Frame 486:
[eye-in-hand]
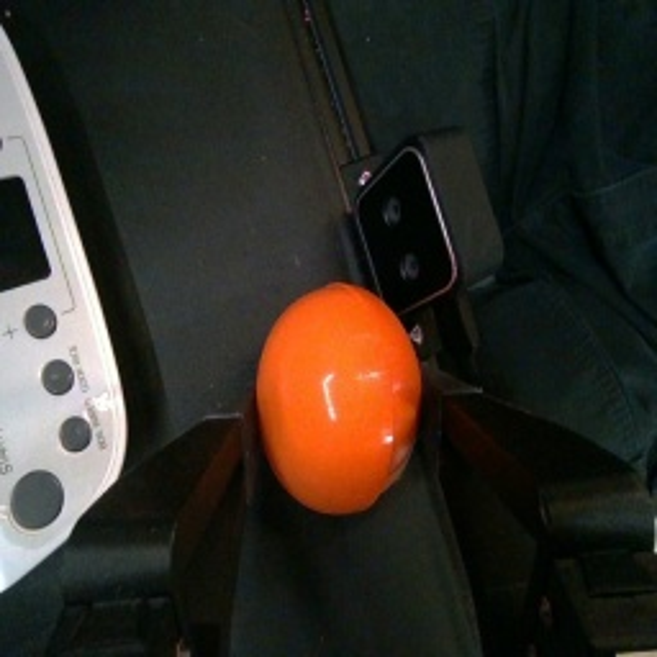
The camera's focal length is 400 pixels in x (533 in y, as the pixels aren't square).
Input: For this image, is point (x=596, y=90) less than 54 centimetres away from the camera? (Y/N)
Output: Y
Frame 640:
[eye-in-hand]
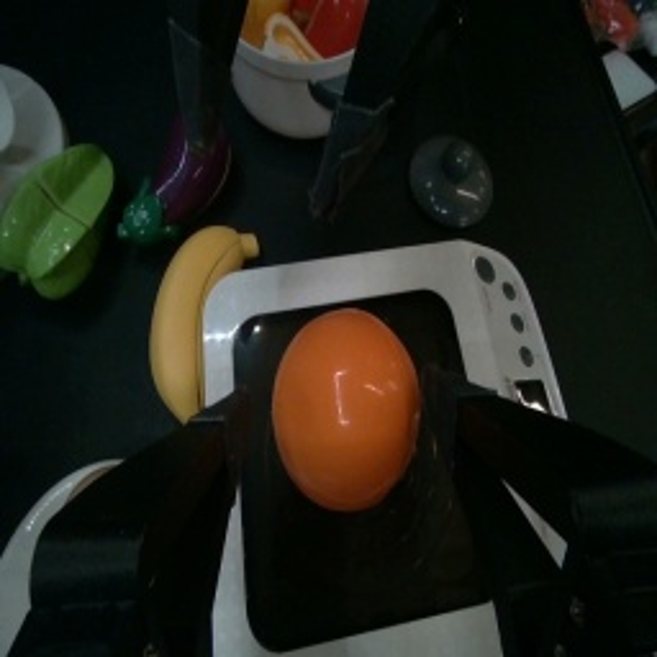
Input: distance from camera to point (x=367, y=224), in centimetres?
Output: 23.6 centimetres
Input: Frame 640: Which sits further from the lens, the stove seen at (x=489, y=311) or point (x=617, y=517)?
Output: the stove seen at (x=489, y=311)
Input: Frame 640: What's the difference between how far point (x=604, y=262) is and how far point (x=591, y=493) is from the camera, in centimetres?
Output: 16.5 centimetres
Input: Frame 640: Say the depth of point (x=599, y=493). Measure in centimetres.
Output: 7.3 centimetres
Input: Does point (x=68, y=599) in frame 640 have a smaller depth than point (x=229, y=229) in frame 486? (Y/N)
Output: Y
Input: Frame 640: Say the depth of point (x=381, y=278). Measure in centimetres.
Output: 19.1 centimetres
